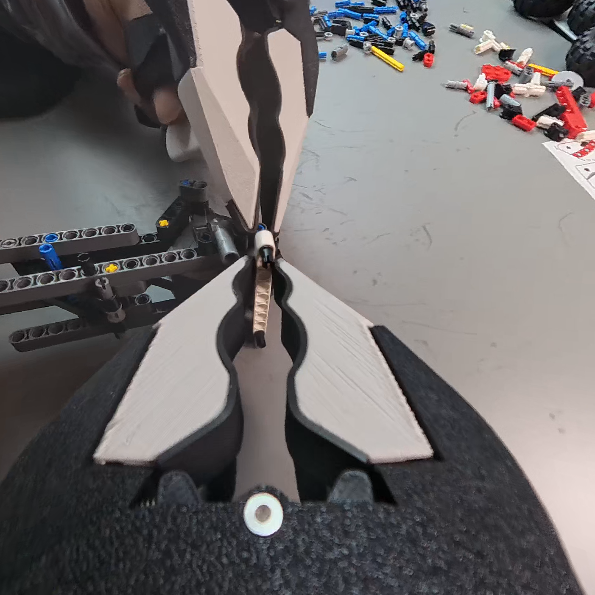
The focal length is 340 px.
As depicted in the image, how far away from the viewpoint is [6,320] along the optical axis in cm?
18.0

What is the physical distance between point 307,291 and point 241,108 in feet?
0.282

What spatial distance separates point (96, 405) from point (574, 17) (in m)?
0.502

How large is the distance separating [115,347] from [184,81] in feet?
0.445

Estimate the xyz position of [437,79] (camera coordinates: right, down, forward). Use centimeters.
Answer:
(12.2, -19.4, 31.4)

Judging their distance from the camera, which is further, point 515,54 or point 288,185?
point 515,54

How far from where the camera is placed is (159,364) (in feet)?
0.265

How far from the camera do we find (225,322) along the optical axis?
0.096 metres

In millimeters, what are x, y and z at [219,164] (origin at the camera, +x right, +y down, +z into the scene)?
(-33, -55, 137)

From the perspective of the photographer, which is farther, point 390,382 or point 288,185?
point 288,185

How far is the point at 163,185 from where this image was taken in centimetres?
23.4

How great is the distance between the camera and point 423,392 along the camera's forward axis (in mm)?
80

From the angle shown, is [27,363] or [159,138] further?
[159,138]

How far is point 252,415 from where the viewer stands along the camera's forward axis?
173 mm

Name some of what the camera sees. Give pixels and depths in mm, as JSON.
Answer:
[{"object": "tan beam", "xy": [261, 301], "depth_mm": 142}, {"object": "white bush", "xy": [263, 241], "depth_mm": 138}, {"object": "tabletop", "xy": [432, 328], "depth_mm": 205}]

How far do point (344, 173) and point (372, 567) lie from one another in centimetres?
24.3

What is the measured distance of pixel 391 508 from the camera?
0.055 metres

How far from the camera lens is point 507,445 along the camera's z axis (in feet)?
0.591
